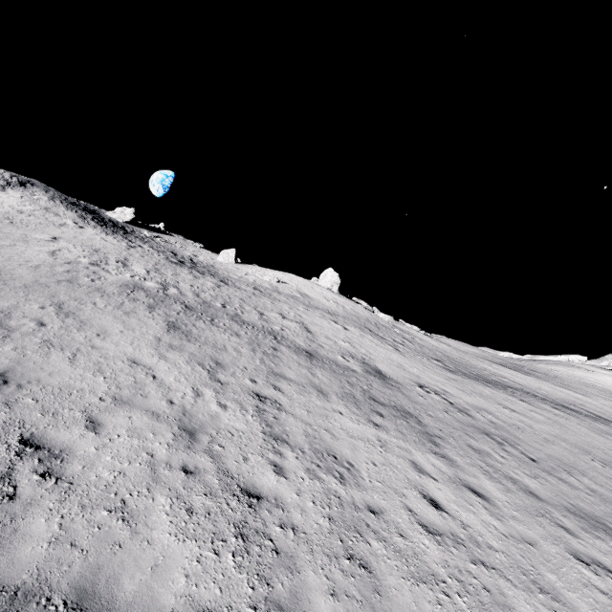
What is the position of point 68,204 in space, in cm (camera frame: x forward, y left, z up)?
(3391, 2633, 1128)

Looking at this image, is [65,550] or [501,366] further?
[501,366]

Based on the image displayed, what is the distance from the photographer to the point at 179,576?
14.1 ft

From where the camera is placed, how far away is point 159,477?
19.0ft

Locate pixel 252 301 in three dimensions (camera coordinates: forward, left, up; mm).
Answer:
(24250, 4206, 341)

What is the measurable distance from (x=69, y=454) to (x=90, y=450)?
33 centimetres

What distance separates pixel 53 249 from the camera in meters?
19.0

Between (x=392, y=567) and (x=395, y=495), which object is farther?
(x=395, y=495)

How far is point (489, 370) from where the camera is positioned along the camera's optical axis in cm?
3244

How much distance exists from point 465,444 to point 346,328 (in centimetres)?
1555

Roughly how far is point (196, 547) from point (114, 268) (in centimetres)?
1947

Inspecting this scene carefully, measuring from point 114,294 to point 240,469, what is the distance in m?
12.4

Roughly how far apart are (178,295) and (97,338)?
28.9ft

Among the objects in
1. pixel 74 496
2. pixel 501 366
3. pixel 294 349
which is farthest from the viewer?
pixel 501 366

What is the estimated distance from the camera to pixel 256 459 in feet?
23.7

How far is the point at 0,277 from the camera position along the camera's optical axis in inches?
482

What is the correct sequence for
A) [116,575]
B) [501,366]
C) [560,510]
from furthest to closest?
1. [501,366]
2. [560,510]
3. [116,575]

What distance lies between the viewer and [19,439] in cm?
555

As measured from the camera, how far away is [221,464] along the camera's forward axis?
6695mm

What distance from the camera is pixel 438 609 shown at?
5.09 meters

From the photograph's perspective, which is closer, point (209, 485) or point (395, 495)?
point (209, 485)

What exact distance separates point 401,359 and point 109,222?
3658 centimetres

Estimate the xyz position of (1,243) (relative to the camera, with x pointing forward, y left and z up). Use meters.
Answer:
(16.45, 16.38, 3.37)
